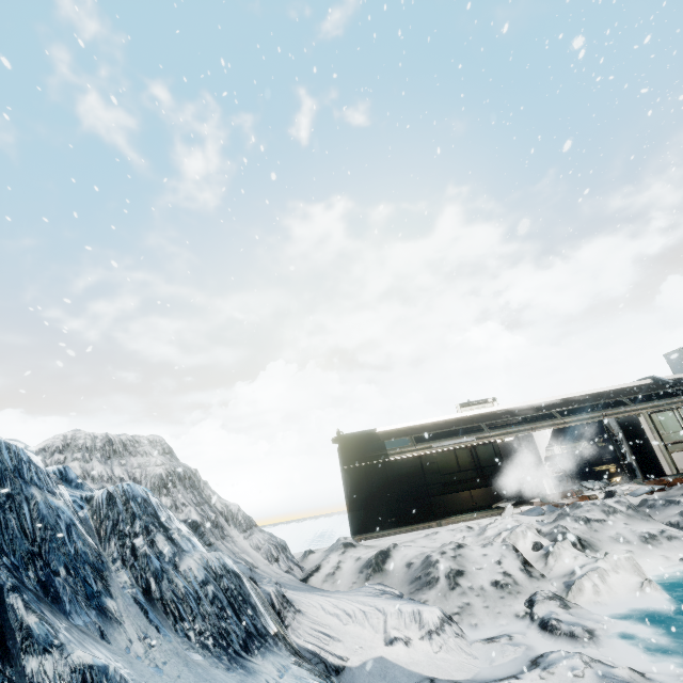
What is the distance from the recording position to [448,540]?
1147 cm

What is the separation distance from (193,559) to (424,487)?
1158 cm

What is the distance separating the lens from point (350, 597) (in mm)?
7719

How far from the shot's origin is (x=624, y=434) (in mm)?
15562

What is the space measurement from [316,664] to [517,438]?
13.3 meters

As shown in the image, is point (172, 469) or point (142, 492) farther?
point (172, 469)

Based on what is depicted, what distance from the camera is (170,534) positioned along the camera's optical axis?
589cm

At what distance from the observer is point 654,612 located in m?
6.86

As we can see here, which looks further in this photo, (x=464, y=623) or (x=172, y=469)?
(x=172, y=469)

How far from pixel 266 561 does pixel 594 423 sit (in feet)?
75.3

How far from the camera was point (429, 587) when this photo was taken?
848 cm

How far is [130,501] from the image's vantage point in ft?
20.0

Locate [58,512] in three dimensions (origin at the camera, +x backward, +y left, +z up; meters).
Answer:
(-5.31, 4.40, -2.66)

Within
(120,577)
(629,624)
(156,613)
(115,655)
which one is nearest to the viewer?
(115,655)

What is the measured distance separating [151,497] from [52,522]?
5.06 feet

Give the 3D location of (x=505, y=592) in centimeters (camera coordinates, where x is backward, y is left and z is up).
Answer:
(-787, -377, -579)

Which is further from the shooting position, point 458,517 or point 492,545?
point 458,517

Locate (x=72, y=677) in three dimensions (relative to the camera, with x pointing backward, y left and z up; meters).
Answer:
(-3.20, 2.53, -3.15)

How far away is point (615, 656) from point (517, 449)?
35.1 feet

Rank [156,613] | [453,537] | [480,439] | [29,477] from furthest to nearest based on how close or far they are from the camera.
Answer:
1. [480,439]
2. [453,537]
3. [29,477]
4. [156,613]

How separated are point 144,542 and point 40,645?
2172 millimetres

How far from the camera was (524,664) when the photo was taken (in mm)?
5586

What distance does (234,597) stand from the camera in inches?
203
